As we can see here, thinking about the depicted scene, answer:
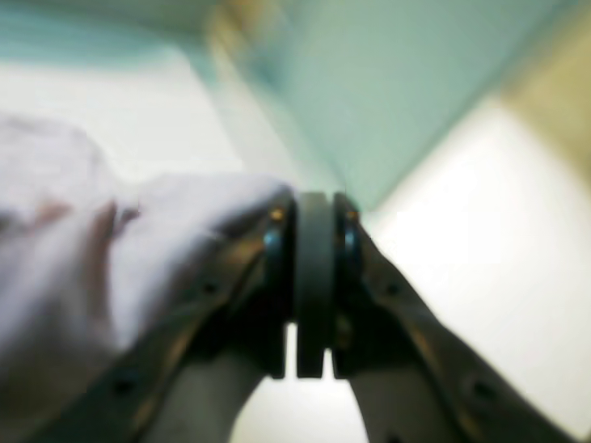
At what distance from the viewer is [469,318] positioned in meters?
0.50

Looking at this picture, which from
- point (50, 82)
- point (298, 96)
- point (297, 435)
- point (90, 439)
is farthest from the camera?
point (298, 96)

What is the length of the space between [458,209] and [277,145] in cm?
28.8

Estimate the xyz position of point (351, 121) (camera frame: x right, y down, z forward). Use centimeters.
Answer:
(7.4, -13.1, 59.0)

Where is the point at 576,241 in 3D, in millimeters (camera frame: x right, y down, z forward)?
(477, 34, 735)

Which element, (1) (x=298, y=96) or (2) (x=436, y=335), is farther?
(1) (x=298, y=96)

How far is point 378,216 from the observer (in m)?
0.57

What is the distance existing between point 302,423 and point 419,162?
12.97 inches

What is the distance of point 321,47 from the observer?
0.61m

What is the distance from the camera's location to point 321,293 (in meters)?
0.10

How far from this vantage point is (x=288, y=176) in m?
0.55

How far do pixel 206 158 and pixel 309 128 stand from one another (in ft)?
0.62

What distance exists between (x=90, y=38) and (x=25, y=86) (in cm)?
14.1

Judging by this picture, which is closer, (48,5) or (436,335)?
(436,335)

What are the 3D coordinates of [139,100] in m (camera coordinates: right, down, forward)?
(-0.184, -0.141, 0.530)

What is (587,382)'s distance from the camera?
506 millimetres

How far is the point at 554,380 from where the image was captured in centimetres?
48.9

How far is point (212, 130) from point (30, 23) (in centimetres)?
24.8

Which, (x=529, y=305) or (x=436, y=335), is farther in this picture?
(x=529, y=305)

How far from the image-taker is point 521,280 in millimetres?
595

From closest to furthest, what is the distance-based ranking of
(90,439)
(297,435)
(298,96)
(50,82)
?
(90,439) < (297,435) < (50,82) < (298,96)

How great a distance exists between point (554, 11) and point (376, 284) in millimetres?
435

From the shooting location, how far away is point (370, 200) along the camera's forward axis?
1.923 feet
